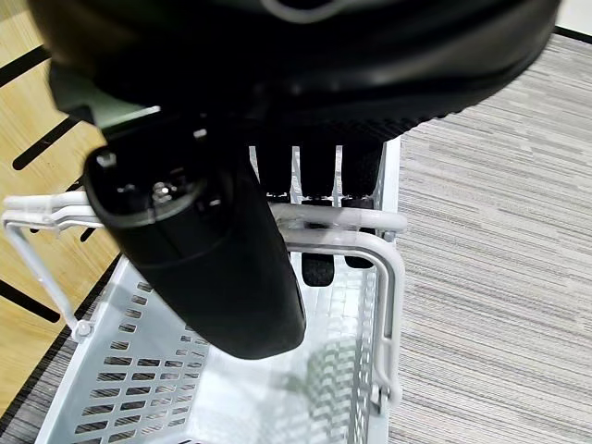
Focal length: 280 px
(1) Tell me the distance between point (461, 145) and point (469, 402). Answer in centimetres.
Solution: 91.0 centimeters
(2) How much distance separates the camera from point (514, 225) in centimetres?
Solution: 86.3 centimeters
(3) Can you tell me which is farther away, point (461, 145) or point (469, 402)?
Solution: point (461, 145)
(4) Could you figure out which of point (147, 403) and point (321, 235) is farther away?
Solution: point (147, 403)
